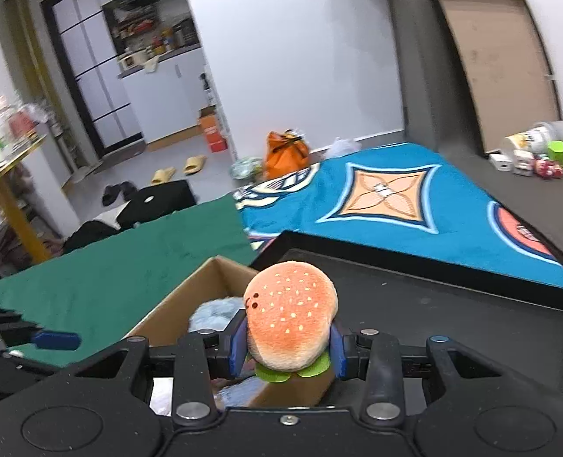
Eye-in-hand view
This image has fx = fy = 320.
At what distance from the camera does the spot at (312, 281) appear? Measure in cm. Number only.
13.6
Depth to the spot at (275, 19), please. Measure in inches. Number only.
49.1
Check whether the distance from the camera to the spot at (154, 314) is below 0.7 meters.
Yes
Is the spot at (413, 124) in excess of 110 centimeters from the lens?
Yes
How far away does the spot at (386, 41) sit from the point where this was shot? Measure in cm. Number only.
136.6
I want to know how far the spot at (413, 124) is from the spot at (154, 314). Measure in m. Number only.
1.630
